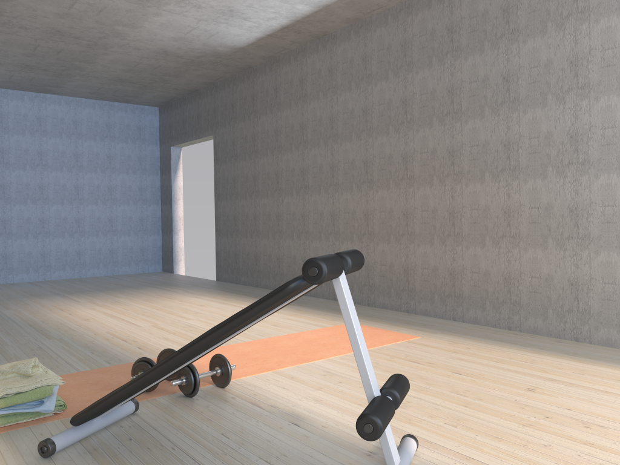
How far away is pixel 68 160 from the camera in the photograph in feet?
26.7

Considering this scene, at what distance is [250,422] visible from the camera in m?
2.29

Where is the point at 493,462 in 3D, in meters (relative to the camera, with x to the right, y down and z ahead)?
(0.64, 0.81, 1.88)

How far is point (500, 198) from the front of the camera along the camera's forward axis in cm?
406

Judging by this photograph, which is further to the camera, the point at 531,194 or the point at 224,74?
the point at 224,74

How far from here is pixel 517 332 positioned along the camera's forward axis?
3971 mm

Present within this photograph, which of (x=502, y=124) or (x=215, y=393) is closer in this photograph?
(x=215, y=393)

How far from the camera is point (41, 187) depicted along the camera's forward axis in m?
7.92

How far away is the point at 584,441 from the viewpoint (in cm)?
205

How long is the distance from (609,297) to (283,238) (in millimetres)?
3623

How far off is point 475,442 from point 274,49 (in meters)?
5.02

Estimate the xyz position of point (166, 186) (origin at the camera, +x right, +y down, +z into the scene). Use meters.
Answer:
(-2.36, -0.75, 8.85)

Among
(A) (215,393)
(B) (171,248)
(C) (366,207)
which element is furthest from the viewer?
(B) (171,248)

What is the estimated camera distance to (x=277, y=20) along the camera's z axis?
5.16 metres

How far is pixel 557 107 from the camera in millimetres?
3692

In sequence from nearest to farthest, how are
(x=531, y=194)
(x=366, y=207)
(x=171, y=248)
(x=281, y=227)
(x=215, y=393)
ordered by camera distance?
(x=215, y=393) → (x=531, y=194) → (x=366, y=207) → (x=281, y=227) → (x=171, y=248)

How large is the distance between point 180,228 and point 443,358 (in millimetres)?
6328

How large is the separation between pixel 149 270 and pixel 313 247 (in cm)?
415

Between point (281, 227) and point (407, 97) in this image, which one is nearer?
point (407, 97)

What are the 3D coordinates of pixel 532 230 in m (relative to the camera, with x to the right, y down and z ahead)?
(1.60, -0.01, 3.87)

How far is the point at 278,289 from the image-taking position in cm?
169

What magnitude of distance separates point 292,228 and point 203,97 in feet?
9.25

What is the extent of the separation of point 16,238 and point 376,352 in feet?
20.9
